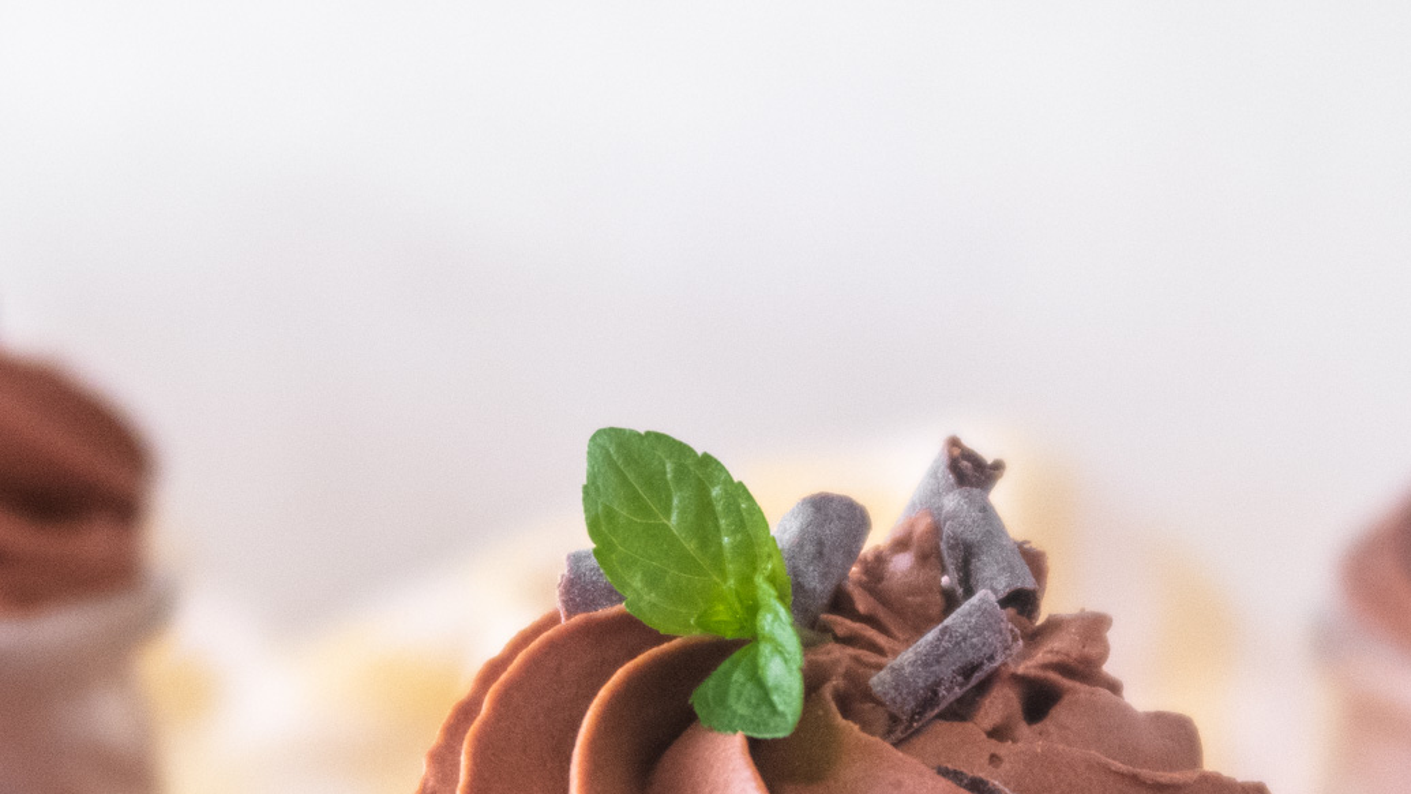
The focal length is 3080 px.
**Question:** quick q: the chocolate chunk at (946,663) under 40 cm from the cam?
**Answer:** yes

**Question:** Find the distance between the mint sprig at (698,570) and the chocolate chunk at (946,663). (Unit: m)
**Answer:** 0.018 m

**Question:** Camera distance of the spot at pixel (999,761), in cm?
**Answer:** 20.7 cm

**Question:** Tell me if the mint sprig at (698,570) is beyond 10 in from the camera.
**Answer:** no

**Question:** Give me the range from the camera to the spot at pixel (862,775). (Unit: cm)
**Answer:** 20.2 cm

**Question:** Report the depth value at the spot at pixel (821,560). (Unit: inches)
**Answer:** 8.3 in

